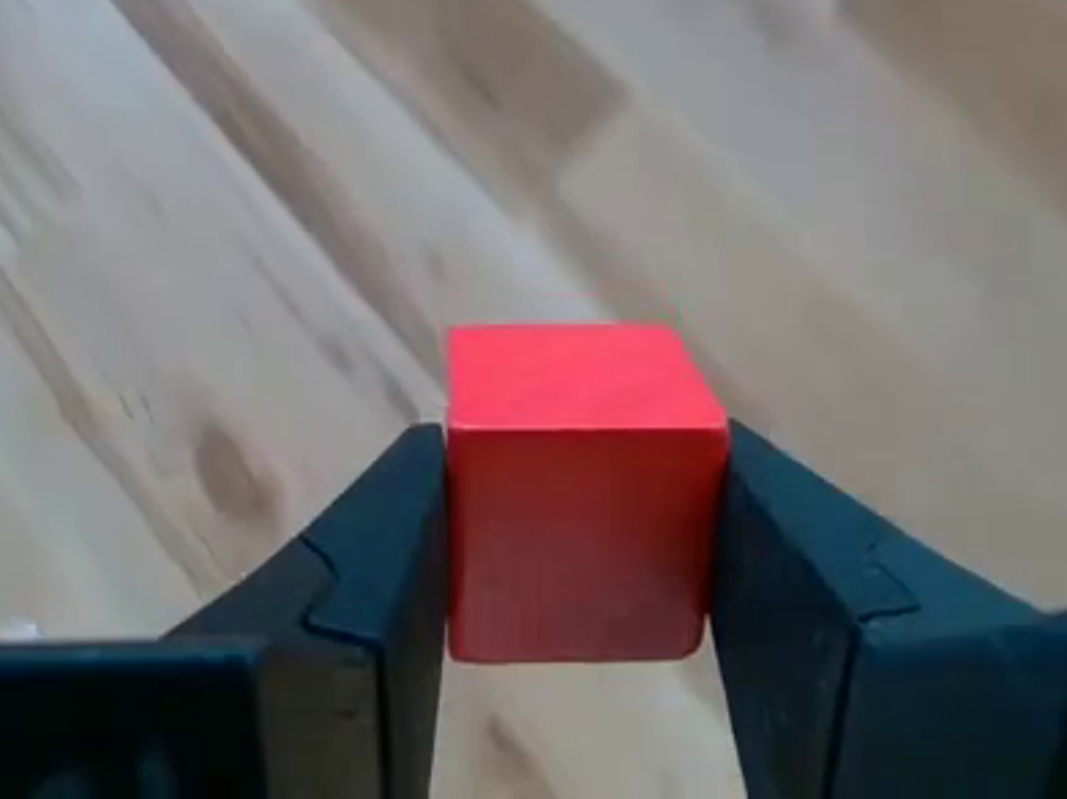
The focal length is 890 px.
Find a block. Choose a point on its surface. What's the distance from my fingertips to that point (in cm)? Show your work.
Where the fingertips would meet: at (567, 460), depth ≈ 10.9 cm
Block: at (588, 429), depth ≈ 9.0 cm
Ahead = object depth - fingertip depth = 9.0 - 10.9 = -1.9 cm
Right of the fingertips ≈ 0.0 cm
Down from the fingertips ≈ -0.6 cm
Straight-line distance = √(ahead² + right² + down²) = √((-1.9)² + 0.0² + (-0.6)²) = 2.0 cm
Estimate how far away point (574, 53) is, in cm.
22.7
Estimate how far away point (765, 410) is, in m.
0.204
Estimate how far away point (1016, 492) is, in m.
0.185
